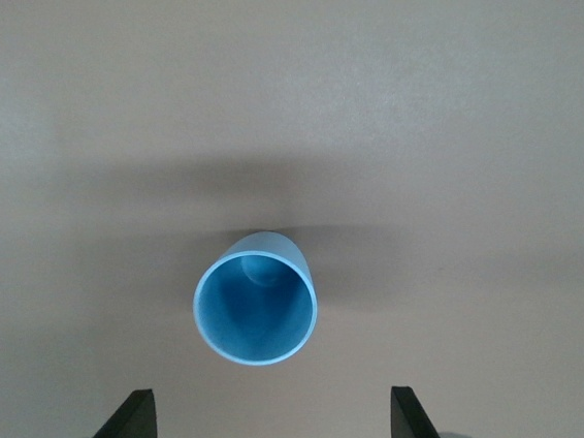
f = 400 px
Operator: Left/right offset of the light-blue cup at pixel [254, 299] with respect to the end effector? Report lengths in centimetres. Answer in a sentence.
Robot: The TCP must translate sideways to align with the light-blue cup at pixel [254, 299], by 2.7 centimetres left.
Operator: how far forward must the claw go to be level with the light-blue cup at pixel [254, 299]
Report lengths in centimetres. Answer in a sentence.
Robot: The axial distance from the jaws to the light-blue cup at pixel [254, 299] is 18.4 centimetres.
